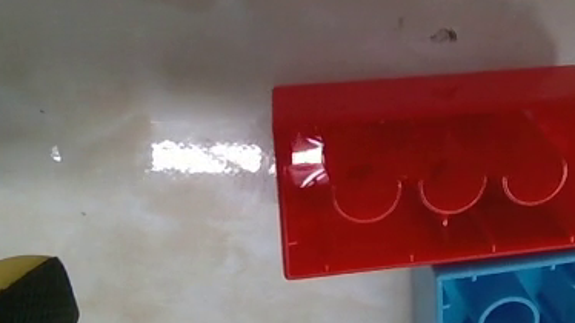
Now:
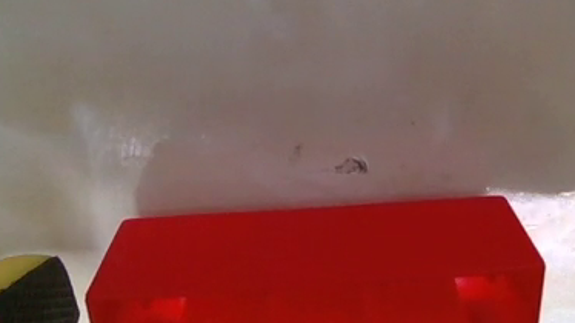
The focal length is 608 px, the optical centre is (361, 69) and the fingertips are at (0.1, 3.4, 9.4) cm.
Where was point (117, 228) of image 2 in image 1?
[270, 93]
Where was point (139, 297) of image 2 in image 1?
[303, 133]
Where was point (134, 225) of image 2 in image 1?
[282, 90]
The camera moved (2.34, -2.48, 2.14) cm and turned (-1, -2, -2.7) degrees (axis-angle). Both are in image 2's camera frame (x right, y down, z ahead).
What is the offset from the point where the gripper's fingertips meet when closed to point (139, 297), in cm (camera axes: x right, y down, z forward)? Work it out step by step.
In image 1: (303, 133)
Lens distortion: small
Corrected for the turn = (303, 133) rotated by (1, 2, 2.7) degrees = (322, 120)
Disparity in x = 322 - 139 = 183 px
Pixels from centre = 322 - 361 = -39 px
Depth = (focal length * move right - pixels from centre * move ahead) / disparity = (608 * 2.34 - (-39) * 2.14) / 183 = (1422.72 - (-83.46)) / 183 = 1506.18 / 183 = 8.2 cm
Right of the camera = (x - centre x) * depth / focal length = (139 - 361) * 8.2 / 608 = -3.0 cm
Down from the camera = (y - centre y) * depth / focal length = (297 - 69) * 8.2 / 608 = 3.1 cm
Offset = (right, down, depth) - fingertips = (-3.0, 3.1, 8.2) - (0.1, 3.4, 9.4) = (-3.1, -0.3, -1.2) cm
Between the fingers? maybe
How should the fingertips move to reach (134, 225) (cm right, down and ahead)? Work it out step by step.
In image 1: (282, 90)
Lens distortion: small
Corrected for the turn = (282, 90) rotated by (1, 2, 2.7) degrees = (303, 76)
Disparity in x = 303 - 134 = 169 px
Pixels from centre = 303 - 361 = -58 px
Depth = (focal length * move right - pixels from centre * move ahead) / disparity = (608 * 2.34 - (-58) * 2.14) / 169 = (1422.72 - (-124.12)) / 169 = 1546.84 / 169 = 9.2 cm
Right of the camera = (x - centre x) * depth / focal length = (134 - 361) * 9.2 / 608 = -3.4 cm
Down from the camera = (y - centre y) * depth / focal length = (225 - 69) * 9.2 / 608 = 2.4 cm
Offset = (right, down, depth) - fingertips = (-3.4, 2.4, 9.2) - (0.1, 3.4, 9.4) = (-3.5, -1.0, -0.2) cm
Between the fingers? maybe
